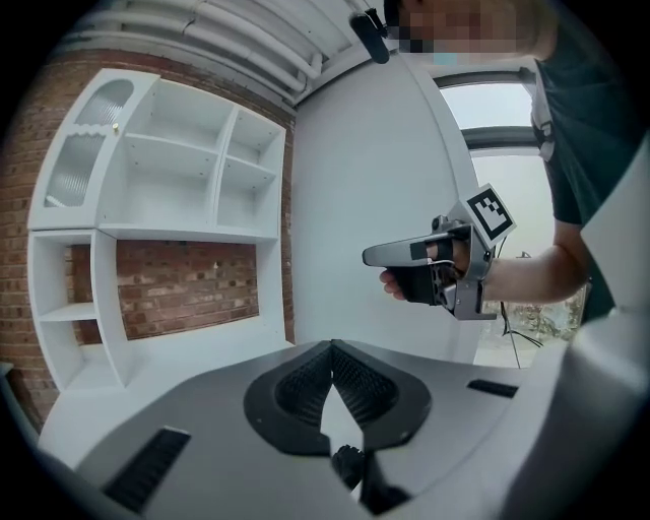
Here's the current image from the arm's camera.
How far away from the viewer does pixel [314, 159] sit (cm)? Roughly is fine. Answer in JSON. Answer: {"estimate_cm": 100}
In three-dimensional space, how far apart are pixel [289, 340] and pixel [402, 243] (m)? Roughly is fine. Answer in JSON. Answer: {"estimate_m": 1.22}
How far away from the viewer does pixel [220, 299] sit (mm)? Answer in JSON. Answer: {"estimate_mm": 746}
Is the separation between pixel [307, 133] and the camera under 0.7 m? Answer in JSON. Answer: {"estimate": false}
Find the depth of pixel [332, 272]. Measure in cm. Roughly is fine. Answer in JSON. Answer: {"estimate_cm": 93}
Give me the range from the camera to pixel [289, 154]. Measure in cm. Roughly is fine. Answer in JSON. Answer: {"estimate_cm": 112}
